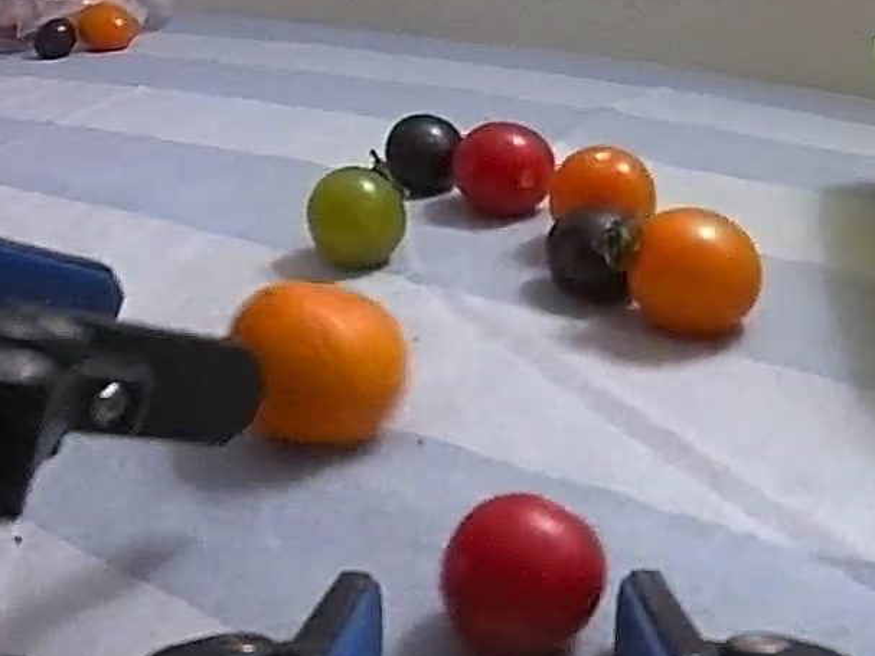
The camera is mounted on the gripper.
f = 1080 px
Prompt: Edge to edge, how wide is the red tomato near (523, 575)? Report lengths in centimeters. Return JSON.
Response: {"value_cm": 2.3}

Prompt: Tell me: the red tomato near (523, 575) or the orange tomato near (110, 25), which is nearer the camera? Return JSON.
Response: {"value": "red tomato"}

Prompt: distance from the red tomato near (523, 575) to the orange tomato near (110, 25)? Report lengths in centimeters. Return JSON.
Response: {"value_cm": 50.8}

